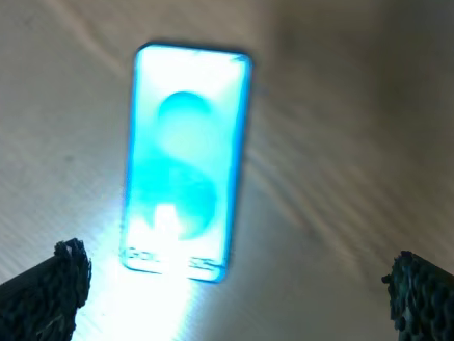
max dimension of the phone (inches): 6.2
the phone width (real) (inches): 3.0
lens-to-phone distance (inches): 8.8
